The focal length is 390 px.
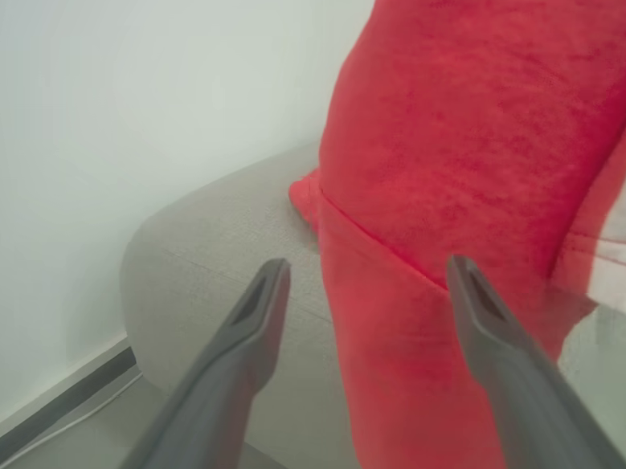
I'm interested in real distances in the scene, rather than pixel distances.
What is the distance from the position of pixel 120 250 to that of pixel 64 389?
24.3 cm

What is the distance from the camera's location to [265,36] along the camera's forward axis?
30.68 inches

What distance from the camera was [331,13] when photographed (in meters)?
0.92

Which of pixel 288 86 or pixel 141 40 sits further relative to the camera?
pixel 288 86

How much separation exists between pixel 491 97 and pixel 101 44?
594 millimetres

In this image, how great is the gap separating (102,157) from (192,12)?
0.867ft

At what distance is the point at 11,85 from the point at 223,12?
34.1cm

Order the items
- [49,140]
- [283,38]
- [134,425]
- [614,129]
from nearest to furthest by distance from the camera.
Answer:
[614,129] → [49,140] → [134,425] → [283,38]

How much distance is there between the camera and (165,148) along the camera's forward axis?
2.315 feet

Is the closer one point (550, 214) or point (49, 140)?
point (550, 214)

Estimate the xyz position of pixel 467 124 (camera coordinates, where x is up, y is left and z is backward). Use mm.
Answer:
(37, -52, -126)

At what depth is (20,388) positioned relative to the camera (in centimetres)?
63.2

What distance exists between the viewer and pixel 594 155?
0.368ft

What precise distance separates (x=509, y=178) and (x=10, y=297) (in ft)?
2.19

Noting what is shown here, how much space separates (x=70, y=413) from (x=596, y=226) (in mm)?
796

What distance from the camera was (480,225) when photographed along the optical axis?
127 millimetres

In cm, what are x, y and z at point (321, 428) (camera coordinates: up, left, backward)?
(-17.6, -0.8, -35.4)

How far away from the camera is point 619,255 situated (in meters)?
0.10

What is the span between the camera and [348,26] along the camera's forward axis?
3.247 ft

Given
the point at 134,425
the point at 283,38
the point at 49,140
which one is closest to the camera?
the point at 49,140

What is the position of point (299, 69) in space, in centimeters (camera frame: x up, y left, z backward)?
(37.3, 2.7, -90.0)

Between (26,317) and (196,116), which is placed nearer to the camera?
(26,317)

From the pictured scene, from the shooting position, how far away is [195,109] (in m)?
0.72
